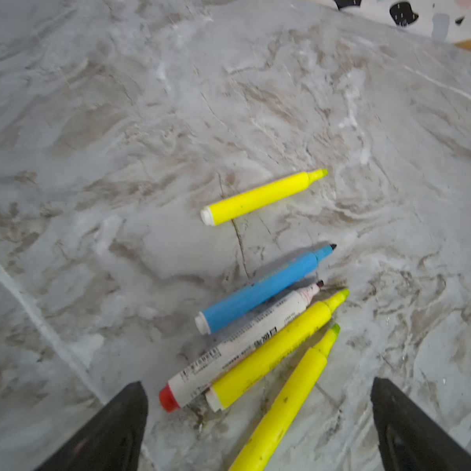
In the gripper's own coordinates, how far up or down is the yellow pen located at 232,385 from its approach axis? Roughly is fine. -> For the arm to point straight at the yellow pen located at 232,385, its up/down shift in gripper coordinates is 5 cm down.
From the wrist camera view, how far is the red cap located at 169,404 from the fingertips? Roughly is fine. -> The distance from the fingertips to the red cap located at 169,404 is 8 cm.
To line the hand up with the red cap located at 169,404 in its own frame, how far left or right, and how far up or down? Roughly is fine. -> In the tool frame, pointing the fingers straight at the red cap located at 169,404 calls for a shift of 5 cm left and 6 cm down.
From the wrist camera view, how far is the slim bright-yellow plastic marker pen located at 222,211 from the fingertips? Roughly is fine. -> The distance from the fingertips to the slim bright-yellow plastic marker pen located at 222,211 is 14 cm.
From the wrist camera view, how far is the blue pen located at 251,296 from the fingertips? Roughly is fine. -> The distance from the fingertips to the blue pen located at 251,296 is 9 cm.
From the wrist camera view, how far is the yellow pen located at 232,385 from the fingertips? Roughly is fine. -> The distance from the fingertips to the yellow pen located at 232,385 is 8 cm.
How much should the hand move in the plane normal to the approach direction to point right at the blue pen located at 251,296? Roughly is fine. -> The alignment correction needed for the blue pen located at 251,296 in the gripper's own frame is 1 cm left and 2 cm down.
